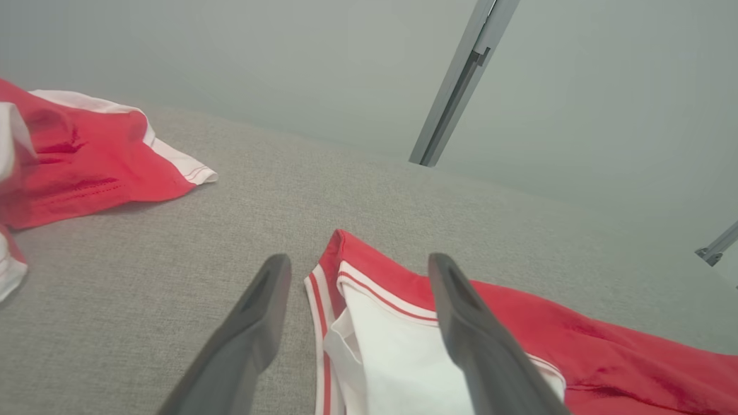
**What's farther from the viewpoint: the spot at x=606, y=207 or the spot at x=407, y=25?**
spot at x=606, y=207

**Estimate the distance from the camera to the garment at pixel x=620, y=365. Measure in millimeters. Digits only.**
250

**What is the depth value of the spot at x=348, y=92, in millimeters? Digits only.**
693

**Find which of the spot at x=396, y=207 and the spot at x=392, y=404 lies farther from the camera.**
spot at x=396, y=207

**Let me know the depth of the spot at x=606, y=360. Measure in millimeters. Digits only.**
251

